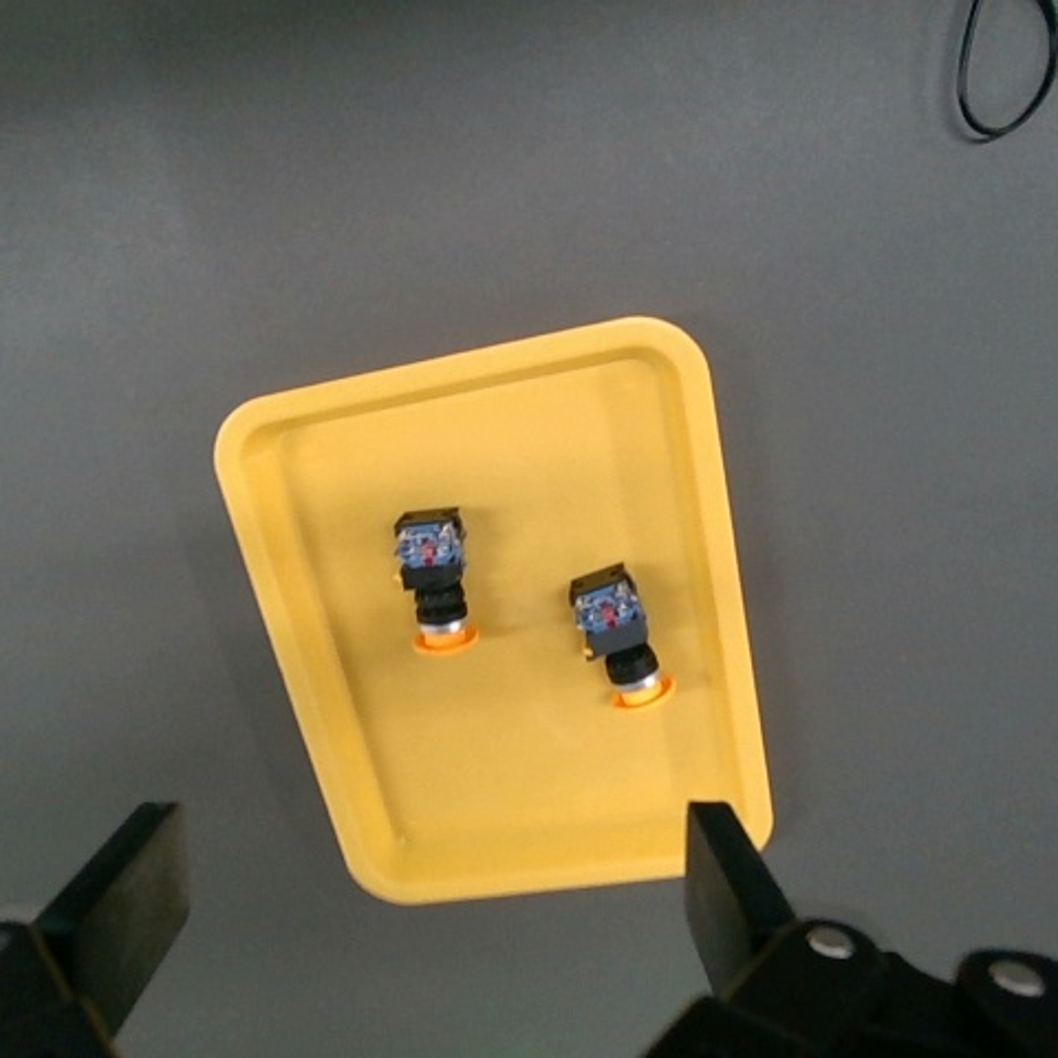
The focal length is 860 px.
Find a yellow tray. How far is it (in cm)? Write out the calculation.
Pixel: (481, 772)
Endpoints: (284, 674), (737, 578)
Apparent span = √((737 - 284)² + (674 - 578)²) = 463 px
Physical span ≈ 26.4 cm
Depth = focal length · physical span / apparent span = 860 · 26.4 / 463 = 49.0 cm
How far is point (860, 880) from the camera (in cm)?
53.9
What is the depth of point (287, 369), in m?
0.477
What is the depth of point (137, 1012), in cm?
65.3
